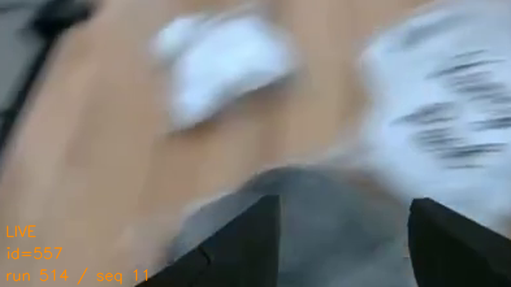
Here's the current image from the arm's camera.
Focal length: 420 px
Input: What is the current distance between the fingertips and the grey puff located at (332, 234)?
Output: 88 millimetres
